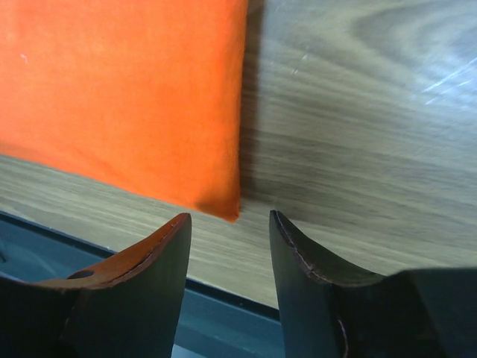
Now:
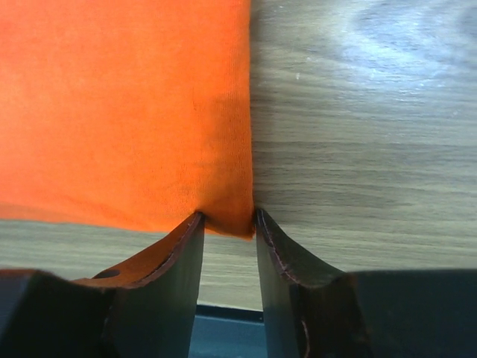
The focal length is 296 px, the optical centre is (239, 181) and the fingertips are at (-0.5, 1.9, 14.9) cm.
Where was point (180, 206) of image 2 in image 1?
[174, 177]
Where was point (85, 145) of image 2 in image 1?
[97, 106]
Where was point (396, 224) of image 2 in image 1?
[375, 236]
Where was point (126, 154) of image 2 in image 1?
[131, 120]
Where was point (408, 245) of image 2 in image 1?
[385, 259]
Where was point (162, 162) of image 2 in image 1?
[161, 134]
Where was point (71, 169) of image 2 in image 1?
[87, 125]
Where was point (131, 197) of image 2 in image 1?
[132, 161]
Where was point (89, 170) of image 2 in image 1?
[98, 129]
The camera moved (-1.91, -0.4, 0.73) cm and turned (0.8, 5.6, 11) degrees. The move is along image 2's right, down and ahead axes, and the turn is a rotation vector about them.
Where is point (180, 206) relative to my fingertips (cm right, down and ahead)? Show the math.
In image 1: (174, 177)
Lens distortion: small
Corrected for the turn = (174, 177) rotated by (-0.8, -5.6, -11) degrees = (144, 197)
Parallax in x = 144 − 180 = -36 px
Pixels from centre = 144 − 239 = -95 px
Depth = (focal length × move right − pixels from centre × move ahead) ÷ parallax = (296 × (-1.91) − (-95) × 0.73) ÷ (-36) = (-565.36 − (-69.35)) ÷ (-36) = -496.01 ÷ (-36) = 13.8 cm
Right of the camera = (x − centre x) × depth ÷ focal length = (180 − 239) × 13.8 ÷ 296 = -2.8 cm
Down from the camera = (y − centre y) × depth ÷ focal length = (206 − 181) × 13.8 ÷ 296 = 1.2 cm
Offset = (right, down, depth) − fingertips = (-2.8, 1.2, 13.8) − (-0.5, 1.9, 14.9) = (-2.3, -0.7, -1.1) cm
Between the fingers? maybe
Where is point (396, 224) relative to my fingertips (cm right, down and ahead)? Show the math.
In image 1: (375, 236)
Lens distortion: small
Corrected for the turn = (375, 236) rotated by (-0.8, -5.6, -11) degrees = (350, 215)
Parallax in x = 350 − 396 = -46 px
Pixels from centre = 350 − 239 = 111 px
Depth = (focal length × move right − pixels from centre × move ahead) ÷ parallax = (296 × (-1.91) − 111 × 0.73) ÷ (-46) = (-565.36 − 81.03) ÷ (-46) = -646.39 ÷ (-46) = 14.1 cm
Right of the camera = (x − centre x) × depth ÷ focal length = (396 − 239) × 14.1 ÷ 296 = 7.5 cm
Down from the camera = (y − centre y) × depth ÷ focal length = (224 − 181) × 14.1 ÷ 296 = 2.0 cm
Offset = (right, down, depth) − fingertips = (7.5, 2.0, 14.1) − (-0.5, 1.9, 14.9) = (8.0, 0.1, -0.8) cm
Between the fingers? no
